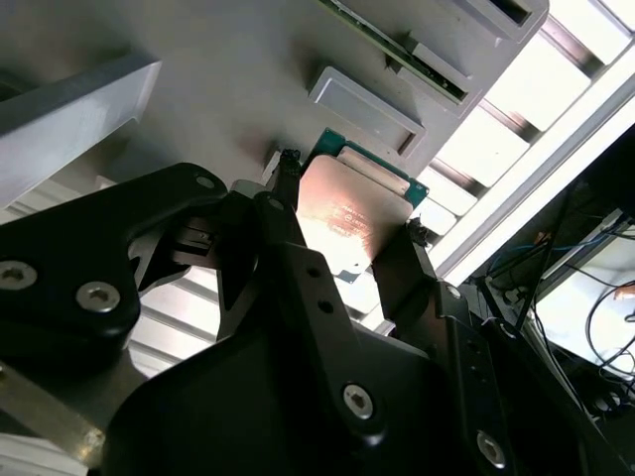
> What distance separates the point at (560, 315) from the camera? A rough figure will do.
I'd estimate 128 centimeters.
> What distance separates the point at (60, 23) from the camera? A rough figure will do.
I'd estimate 18 centimeters.
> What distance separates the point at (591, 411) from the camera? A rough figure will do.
I'd estimate 167 centimeters.
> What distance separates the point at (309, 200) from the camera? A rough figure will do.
I'd estimate 15 centimeters.
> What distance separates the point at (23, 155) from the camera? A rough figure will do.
I'd estimate 11 centimeters.
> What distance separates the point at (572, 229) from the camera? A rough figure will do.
I'd estimate 113 centimeters.
